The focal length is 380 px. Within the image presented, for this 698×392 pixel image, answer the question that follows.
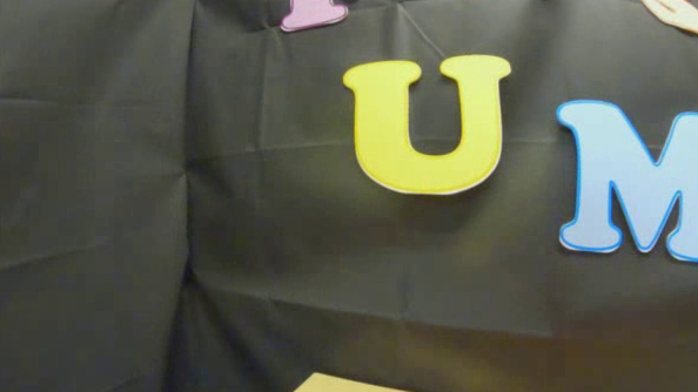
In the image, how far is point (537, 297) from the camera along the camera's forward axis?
64.0cm

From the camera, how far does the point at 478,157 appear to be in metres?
0.706

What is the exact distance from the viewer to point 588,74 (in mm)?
609

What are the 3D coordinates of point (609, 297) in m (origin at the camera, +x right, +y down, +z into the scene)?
(0.511, 0.187, 0.578)

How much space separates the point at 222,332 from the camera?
2.986 ft

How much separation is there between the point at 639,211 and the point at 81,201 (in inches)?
45.39

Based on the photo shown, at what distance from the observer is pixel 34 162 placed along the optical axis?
1.936ft

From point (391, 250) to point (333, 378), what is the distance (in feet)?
1.251

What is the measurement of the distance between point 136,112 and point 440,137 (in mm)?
733

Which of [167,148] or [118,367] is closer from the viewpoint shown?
[118,367]

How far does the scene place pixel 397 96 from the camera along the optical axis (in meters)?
0.780

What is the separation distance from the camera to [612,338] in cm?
56.5

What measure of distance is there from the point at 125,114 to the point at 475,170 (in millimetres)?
823

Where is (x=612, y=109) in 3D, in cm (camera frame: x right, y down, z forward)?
(50.9, -22.7, 58.9)

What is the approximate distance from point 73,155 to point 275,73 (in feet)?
1.741

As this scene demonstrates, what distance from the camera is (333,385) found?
75.9 centimetres

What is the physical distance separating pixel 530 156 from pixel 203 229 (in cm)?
81.8

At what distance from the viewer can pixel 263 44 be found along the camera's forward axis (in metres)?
0.929

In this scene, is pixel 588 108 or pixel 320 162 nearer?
pixel 588 108

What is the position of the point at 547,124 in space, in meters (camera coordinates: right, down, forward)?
(0.383, -0.178, 0.658)

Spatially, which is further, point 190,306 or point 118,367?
point 190,306
